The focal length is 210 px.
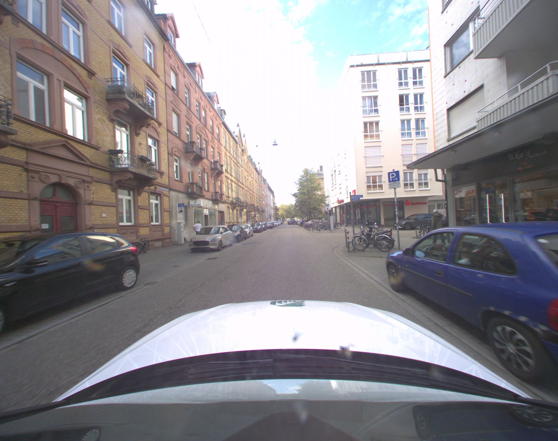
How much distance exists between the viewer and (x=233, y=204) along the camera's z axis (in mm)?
32373

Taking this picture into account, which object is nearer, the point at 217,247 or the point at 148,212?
the point at 217,247

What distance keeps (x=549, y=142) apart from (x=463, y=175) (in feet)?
10.4

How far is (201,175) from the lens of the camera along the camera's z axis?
22429 millimetres

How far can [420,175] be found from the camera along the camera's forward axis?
74.3 feet

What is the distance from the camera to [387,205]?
82.8ft

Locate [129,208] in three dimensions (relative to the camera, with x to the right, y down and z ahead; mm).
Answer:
(-8698, -682, 12613)

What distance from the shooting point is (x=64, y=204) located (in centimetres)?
886

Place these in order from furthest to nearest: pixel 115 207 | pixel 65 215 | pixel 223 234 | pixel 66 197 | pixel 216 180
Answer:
pixel 216 180
pixel 223 234
pixel 115 207
pixel 66 197
pixel 65 215

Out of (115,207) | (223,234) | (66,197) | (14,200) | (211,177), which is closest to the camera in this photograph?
(14,200)

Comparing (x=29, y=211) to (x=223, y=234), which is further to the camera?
(x=223, y=234)

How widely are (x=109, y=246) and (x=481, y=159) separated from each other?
1272cm

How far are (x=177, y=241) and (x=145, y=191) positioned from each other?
14.5 ft

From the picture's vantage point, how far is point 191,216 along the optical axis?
54.3 ft

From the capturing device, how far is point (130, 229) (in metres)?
12.1

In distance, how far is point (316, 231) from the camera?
25.1 metres

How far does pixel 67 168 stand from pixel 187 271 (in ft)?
22.0

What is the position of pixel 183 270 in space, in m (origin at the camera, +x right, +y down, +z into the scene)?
(-3.37, 1.74, 7.59)

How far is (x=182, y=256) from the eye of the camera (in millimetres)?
11111

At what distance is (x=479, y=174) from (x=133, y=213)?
16920 millimetres

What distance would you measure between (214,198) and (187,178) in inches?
287

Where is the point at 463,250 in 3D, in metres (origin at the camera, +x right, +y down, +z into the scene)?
(2.58, 0.41, 2.90)
